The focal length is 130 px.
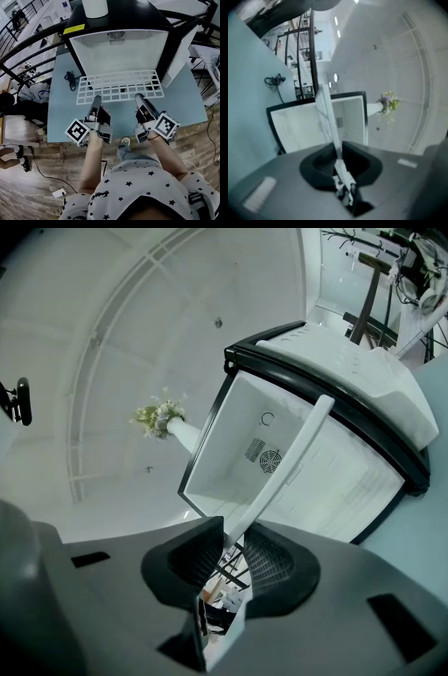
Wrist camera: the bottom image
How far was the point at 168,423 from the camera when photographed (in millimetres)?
507

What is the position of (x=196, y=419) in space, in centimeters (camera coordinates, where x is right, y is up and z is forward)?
(-66.3, 78.2, 309.8)

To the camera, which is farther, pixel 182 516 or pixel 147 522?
pixel 182 516

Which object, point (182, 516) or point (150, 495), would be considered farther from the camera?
point (182, 516)

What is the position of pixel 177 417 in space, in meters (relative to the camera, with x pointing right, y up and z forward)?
(-0.189, 0.140, 0.521)

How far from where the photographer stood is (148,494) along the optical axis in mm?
2680

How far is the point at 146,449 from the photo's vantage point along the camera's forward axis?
255.5cm

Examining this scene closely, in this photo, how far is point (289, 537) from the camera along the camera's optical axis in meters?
0.07

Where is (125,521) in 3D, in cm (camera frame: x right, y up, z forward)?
(-203.1, -140.9, 221.3)

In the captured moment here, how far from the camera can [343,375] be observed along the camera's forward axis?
0.14 metres

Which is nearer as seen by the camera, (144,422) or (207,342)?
(144,422)

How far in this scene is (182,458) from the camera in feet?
10.62

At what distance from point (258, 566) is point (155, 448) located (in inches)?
117.75

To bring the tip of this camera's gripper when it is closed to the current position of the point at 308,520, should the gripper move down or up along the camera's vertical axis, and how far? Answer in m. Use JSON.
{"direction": "down", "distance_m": 0.190}

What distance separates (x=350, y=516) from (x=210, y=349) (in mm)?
3129

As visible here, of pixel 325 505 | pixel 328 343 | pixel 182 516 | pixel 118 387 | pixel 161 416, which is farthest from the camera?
pixel 182 516

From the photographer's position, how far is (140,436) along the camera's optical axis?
7.793ft

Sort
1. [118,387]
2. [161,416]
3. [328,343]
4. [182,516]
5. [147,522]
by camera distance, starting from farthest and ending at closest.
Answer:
[182,516]
[147,522]
[118,387]
[161,416]
[328,343]

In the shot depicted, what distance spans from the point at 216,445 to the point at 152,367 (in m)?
2.46

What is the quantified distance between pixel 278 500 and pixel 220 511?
0.22 metres

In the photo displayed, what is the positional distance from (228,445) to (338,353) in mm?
391

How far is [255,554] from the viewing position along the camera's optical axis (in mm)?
83

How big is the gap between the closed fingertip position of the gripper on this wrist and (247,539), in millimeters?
27

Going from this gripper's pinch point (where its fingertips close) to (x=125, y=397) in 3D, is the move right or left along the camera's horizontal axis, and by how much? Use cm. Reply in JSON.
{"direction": "left", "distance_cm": 166.9}

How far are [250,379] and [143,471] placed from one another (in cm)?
287.6

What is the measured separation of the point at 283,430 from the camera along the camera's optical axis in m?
0.40

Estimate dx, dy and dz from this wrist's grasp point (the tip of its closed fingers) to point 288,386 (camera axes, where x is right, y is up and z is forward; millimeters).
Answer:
(110, 169, 95)
